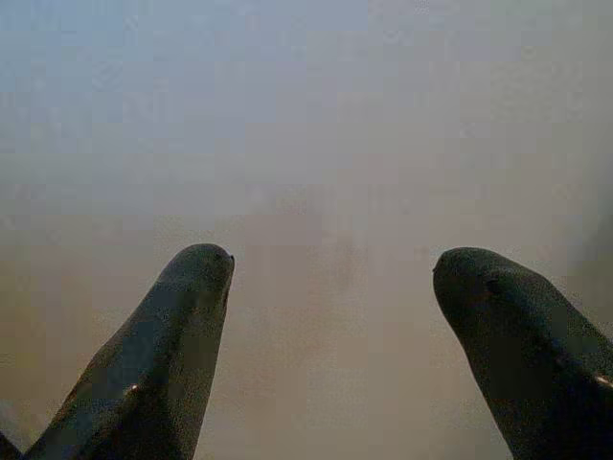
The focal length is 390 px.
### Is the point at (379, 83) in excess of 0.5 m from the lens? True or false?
false

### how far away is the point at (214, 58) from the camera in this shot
Depth: 24.2 cm.

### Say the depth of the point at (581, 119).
Estimated at 24.3 cm.

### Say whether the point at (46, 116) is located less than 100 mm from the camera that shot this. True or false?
false

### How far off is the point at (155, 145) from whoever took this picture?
Depth: 28.4 cm.

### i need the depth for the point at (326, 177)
The depth is 28.5 cm.

